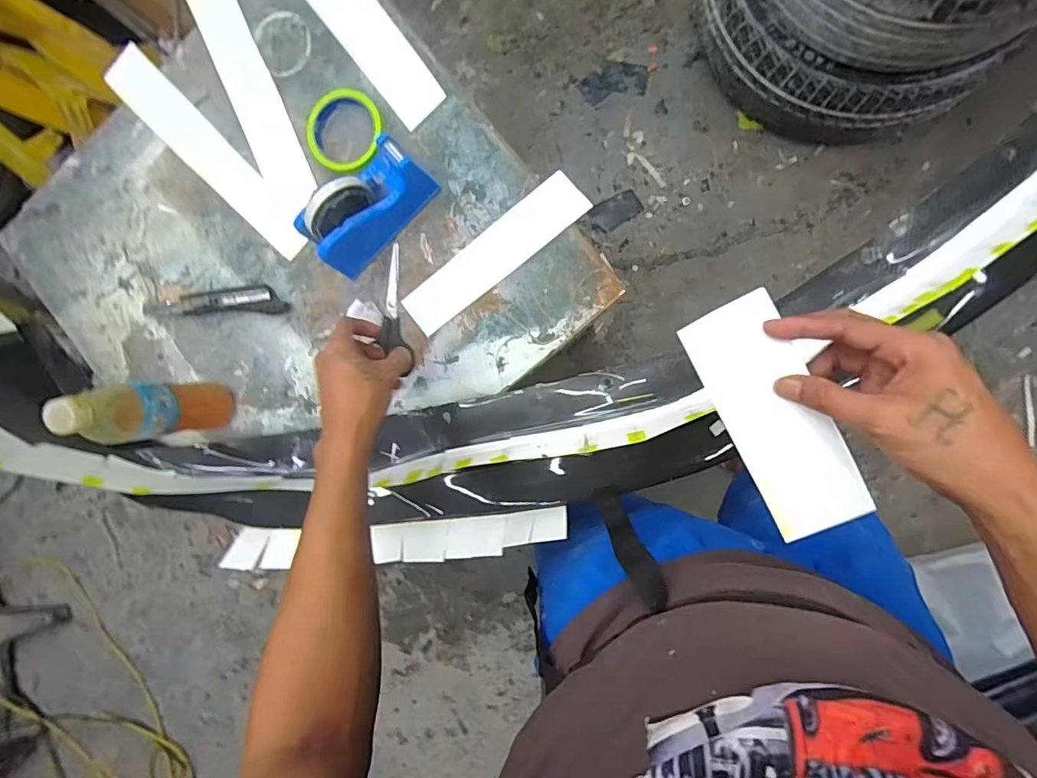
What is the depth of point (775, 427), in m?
0.36
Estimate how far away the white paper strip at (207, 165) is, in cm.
68.2
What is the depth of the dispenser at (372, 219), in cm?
59.9
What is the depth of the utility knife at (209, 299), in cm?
68.1
